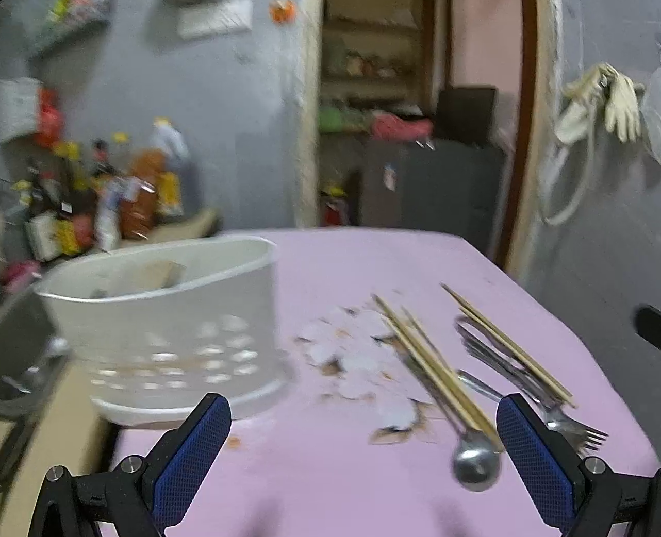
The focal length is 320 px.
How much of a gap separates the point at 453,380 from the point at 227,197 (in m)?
0.69

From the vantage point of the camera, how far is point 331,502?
0.16 metres

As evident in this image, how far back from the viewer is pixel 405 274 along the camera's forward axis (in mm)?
437

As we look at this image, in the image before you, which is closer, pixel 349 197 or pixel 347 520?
pixel 347 520

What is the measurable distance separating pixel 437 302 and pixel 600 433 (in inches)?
9.65

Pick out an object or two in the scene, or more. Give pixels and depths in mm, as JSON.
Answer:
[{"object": "fork", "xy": [578, 431], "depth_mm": 176}]

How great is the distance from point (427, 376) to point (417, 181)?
3.323 ft

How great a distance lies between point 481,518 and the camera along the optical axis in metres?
0.14

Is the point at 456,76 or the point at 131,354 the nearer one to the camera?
the point at 131,354

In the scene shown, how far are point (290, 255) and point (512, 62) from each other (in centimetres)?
128.4

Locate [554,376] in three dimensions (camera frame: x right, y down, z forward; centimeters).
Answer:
(22.3, 10.3, 24.5)

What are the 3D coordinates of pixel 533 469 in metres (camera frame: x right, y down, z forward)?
(0.058, 0.057, 0.063)

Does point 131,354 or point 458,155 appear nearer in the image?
point 131,354

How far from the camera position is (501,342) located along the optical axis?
0.29 meters

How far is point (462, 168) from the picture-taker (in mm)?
1157

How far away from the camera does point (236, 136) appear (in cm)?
69.6

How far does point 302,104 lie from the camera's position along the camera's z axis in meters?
0.69

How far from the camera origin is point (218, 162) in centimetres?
71.5
